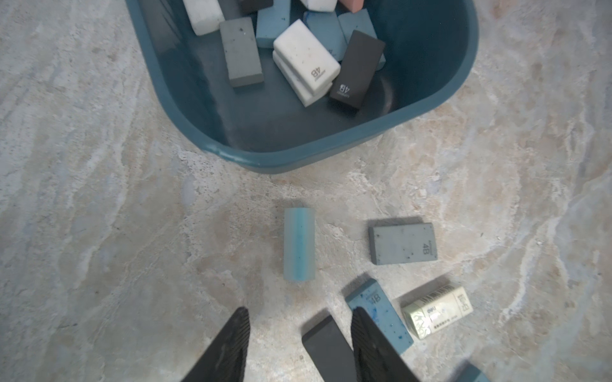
Suppose the image is a map with north at the bottom. Is the pale blue eraser seen at (355,20) north of the light blue eraser seen at (368,297)? no
Would you disagree or agree with calling it a mistake to say the light blue eraser seen at (368,297) is left of the gripper from the camera's view? agree
